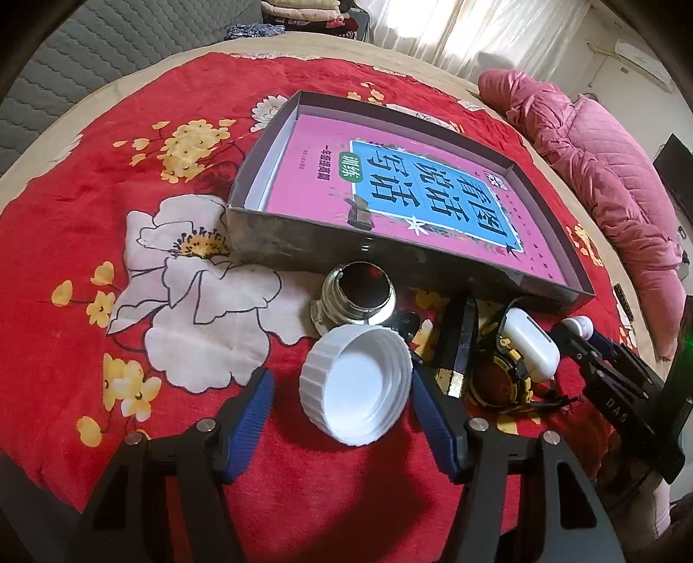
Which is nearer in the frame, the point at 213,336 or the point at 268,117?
the point at 213,336

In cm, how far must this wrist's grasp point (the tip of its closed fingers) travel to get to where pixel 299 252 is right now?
6.5

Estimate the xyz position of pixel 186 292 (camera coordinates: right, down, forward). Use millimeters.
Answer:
(-74, -5, 109)

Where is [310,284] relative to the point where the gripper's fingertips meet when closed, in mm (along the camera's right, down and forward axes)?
(-18, -45, 16)

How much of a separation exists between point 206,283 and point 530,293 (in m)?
0.21

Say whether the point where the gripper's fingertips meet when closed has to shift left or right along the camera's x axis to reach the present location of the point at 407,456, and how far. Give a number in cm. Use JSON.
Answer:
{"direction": "right", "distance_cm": 3.0}

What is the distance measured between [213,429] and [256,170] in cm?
15.1

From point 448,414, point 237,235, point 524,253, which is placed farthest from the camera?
point 524,253

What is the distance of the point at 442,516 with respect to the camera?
0.303 ft

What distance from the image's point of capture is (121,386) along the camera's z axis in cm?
8.6

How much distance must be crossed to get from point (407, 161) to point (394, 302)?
0.592 feet

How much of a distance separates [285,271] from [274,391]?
0.218 feet

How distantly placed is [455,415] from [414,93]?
57.5 cm

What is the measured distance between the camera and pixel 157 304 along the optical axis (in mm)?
103

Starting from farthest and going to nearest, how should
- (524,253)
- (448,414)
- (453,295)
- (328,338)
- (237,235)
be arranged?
(524,253) > (453,295) > (237,235) > (328,338) > (448,414)

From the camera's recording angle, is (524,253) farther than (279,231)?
Yes

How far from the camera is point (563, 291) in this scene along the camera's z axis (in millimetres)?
157

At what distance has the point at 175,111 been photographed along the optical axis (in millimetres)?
194

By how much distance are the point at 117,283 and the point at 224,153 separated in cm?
13.8

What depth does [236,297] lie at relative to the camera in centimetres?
12.0

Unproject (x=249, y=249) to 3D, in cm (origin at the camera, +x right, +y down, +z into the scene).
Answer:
(-4.9, -2.8, 13.2)

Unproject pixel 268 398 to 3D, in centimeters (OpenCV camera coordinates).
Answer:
(-3.1, 3.9, 10.2)

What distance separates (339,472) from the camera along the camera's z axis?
97mm

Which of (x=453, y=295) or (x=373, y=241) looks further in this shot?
(x=453, y=295)

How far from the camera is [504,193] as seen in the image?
0.870 ft

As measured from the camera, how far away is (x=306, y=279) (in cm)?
14.7

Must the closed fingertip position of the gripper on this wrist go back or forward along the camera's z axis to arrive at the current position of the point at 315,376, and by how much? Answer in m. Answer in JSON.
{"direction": "back", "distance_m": 0.035}
